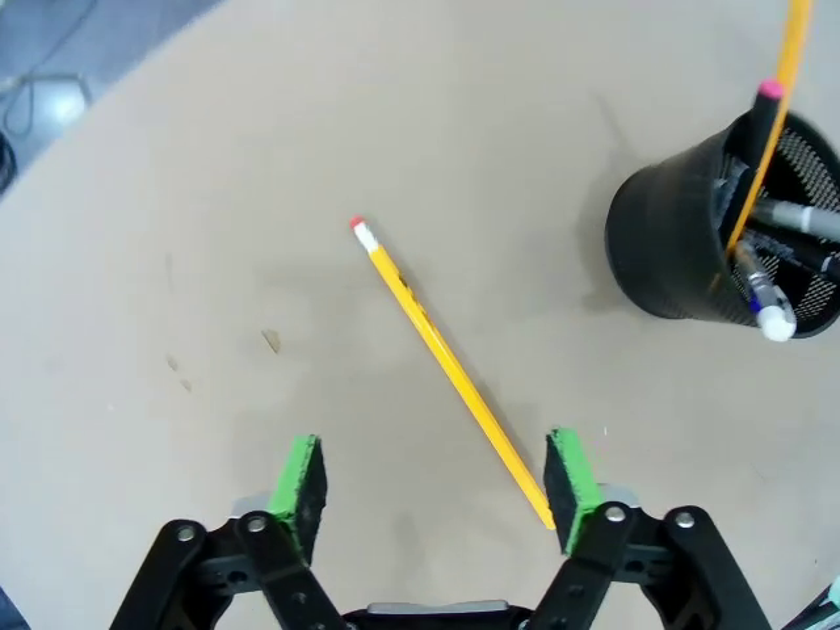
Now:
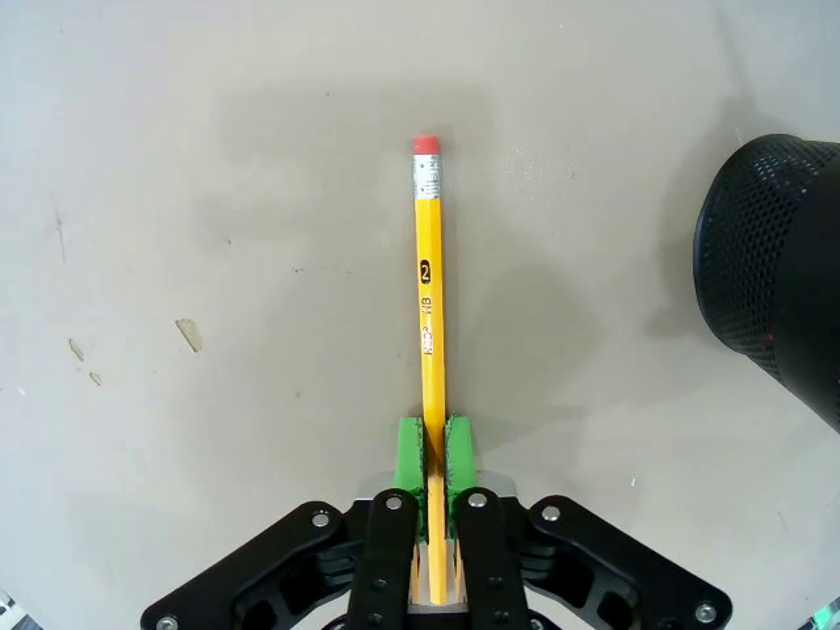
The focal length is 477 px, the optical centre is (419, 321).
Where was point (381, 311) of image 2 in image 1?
[404, 312]
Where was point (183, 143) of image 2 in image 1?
[270, 210]
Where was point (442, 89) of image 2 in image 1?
[432, 170]
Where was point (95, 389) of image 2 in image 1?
[184, 394]
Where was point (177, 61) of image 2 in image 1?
[265, 157]
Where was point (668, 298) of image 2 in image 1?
[595, 285]
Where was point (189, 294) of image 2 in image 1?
[271, 311]
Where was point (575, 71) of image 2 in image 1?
[510, 150]
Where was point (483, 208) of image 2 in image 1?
[463, 239]
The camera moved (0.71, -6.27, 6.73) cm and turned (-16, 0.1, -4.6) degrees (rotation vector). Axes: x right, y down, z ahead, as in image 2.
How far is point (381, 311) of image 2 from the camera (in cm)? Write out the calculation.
In image 1: (404, 312)
Lens distortion: small
Without the rotation = (404, 312) rotated by (16, -0.1, 4.6) degrees = (409, 173)
Shift in y = 173 - 311 = -138 px
Pixels from centre = 173 - 321 = -148 px
Depth = (focal length * move down - pixels from centre * move ahead) / shift = (477 * (-6.27) - (-148) * 6.73) / (-138) = (-2990.79 - (-996.04)) / (-138) = -1994.75 / (-138) = 14.5 cm
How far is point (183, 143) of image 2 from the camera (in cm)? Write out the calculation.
In image 1: (270, 210)
Lens distortion: too large to triangulate
Depth by eye: about 12.8 cm
